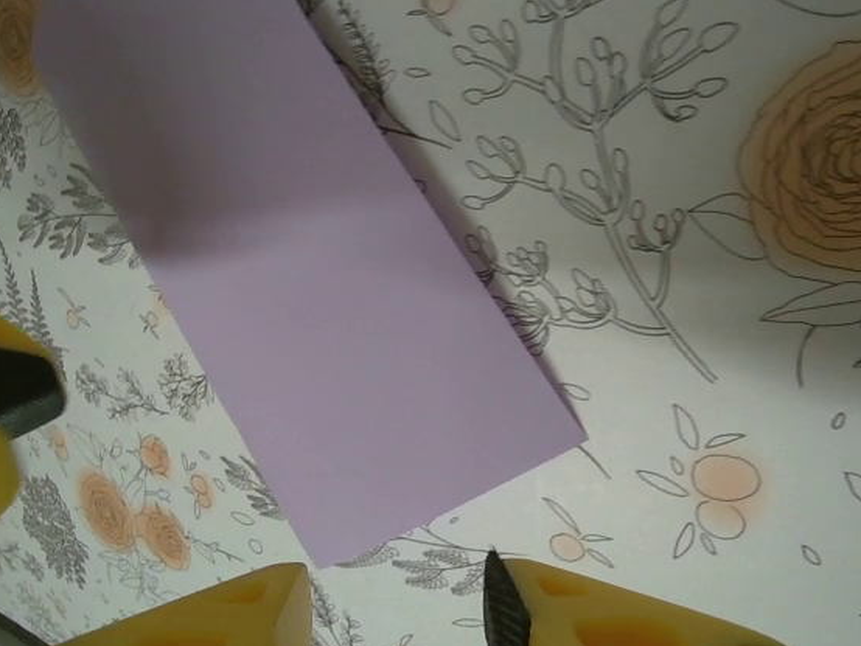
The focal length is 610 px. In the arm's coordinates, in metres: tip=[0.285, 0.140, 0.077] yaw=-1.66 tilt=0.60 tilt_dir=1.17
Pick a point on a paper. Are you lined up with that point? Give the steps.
Paper: at (384, 395)
Where the gripper would land if lowered vertically: (547, 440)
Offset right in the picture ≈ -0.048 m
Offset up in the picture ≈ 0.005 m
Picture right, in the arm's axes = (cos(yaw), sin(yaw)) = (cos(-1.66), sin(-1.66)) = (-0.089, -0.996)
Picture up, in the arm's axes = (-sin(yaw), cos(yaw)) = (0.996, -0.089)
Move = offset right * picture right + offset up * picture up = -0.048 * (-0.089, -0.996) + 0.005 * (0.996, -0.089) = (0.009, 0.047) m
Goal = tip + move = (0.285, 0.140) + (0.009, 0.047) = (0.294, 0.187) m
Distance to move = sqrt(0.009^2 + 0.047^2) = 0.048 m
Lined up (within 0.02 m)? 0.048 >= 0.02, so no
